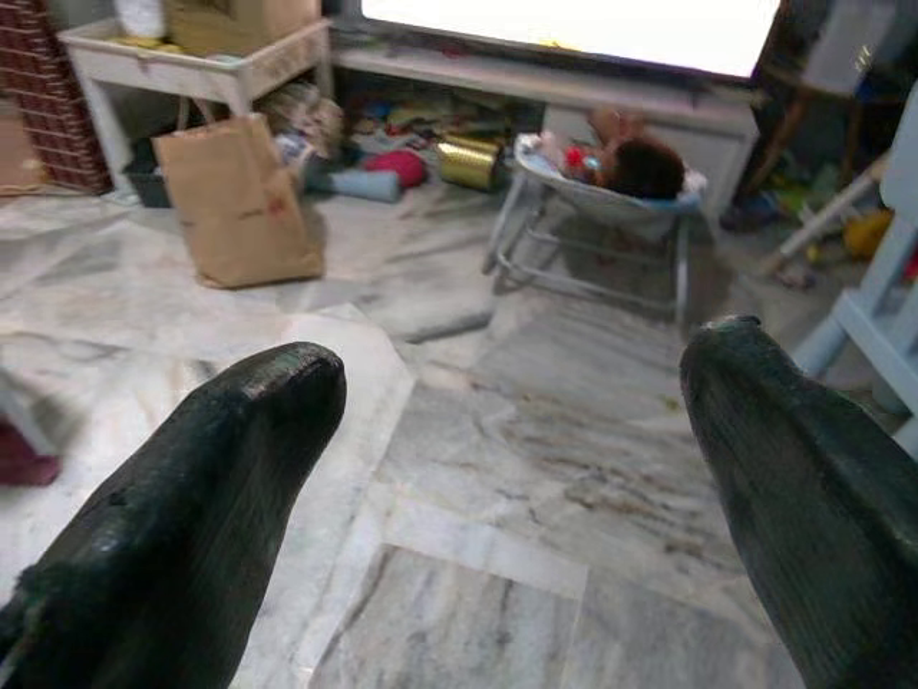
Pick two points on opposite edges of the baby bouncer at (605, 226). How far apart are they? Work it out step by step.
Real size ≈ 38.2 cm
Opposite edges: (506, 201), (688, 248)
Apparent size = √((688 − 506)² + (248 − 201)²) = 188 px
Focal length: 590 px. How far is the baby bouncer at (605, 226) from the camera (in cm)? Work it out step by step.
Distance from the camera = focal length × real size ÷ apparent size = 590 × 38.2 ÷ 188 = 119.9 cm
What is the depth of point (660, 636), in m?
0.818
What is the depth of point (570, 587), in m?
0.859
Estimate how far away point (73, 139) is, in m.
1.493
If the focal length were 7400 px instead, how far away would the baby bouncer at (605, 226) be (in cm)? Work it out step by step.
Distance from the camera = focal length × real size ÷ apparent size = 7400 × 38.2 ÷ 188 = 1503.6 cm
